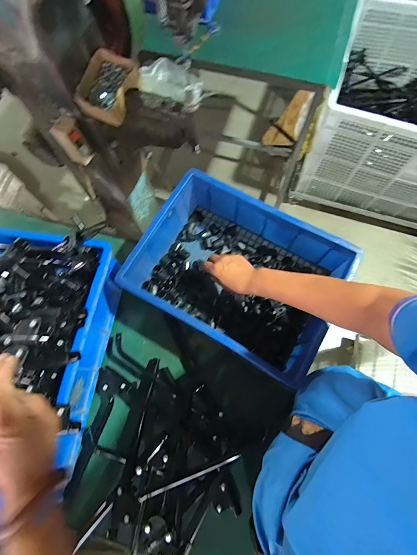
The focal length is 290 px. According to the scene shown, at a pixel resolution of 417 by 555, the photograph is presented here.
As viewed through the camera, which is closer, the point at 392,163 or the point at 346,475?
the point at 346,475

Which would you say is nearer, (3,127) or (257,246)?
(257,246)

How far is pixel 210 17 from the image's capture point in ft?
3.098

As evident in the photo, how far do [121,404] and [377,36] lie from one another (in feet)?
6.119

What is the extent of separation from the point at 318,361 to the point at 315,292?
108.0 cm

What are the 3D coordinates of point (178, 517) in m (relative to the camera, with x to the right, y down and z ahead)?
(-0.057, 0.452, 0.544)

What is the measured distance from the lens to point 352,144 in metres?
1.198

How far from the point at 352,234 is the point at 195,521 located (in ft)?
5.129

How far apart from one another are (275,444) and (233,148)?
163.4 cm

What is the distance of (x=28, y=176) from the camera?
2.002 meters

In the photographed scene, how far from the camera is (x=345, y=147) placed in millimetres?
1228

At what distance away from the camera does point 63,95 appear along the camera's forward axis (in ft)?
2.095

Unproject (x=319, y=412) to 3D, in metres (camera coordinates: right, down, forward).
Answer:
(0.166, 0.202, 0.433)

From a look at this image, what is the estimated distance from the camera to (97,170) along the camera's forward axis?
3.014ft

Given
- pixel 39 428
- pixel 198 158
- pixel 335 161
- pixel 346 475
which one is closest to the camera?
pixel 346 475

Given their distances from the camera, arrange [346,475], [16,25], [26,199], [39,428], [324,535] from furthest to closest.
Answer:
[26,199] → [16,25] → [39,428] → [346,475] → [324,535]

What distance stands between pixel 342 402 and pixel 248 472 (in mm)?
303

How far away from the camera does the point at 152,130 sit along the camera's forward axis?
0.712m

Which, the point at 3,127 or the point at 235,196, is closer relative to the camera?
the point at 235,196

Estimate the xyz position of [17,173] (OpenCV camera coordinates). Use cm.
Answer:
(-131.5, -71.5, 199.0)

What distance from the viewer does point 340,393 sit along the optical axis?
0.441 metres

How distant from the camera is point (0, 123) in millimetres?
1887

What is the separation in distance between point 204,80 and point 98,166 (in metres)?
1.314
